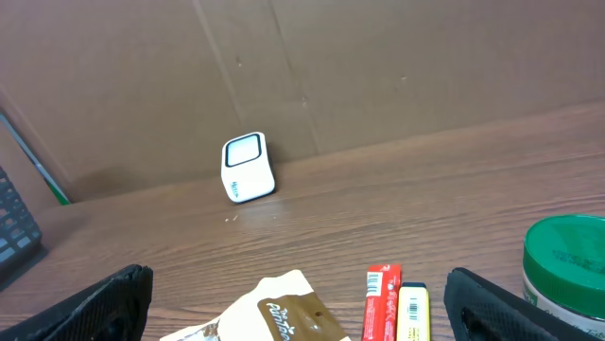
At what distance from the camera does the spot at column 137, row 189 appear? 832 mm
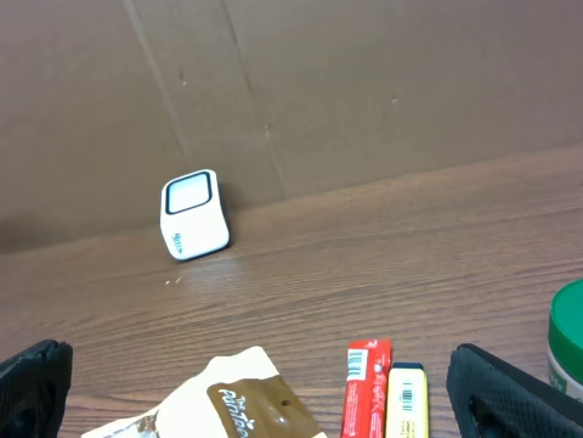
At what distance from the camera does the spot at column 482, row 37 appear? 500 mm
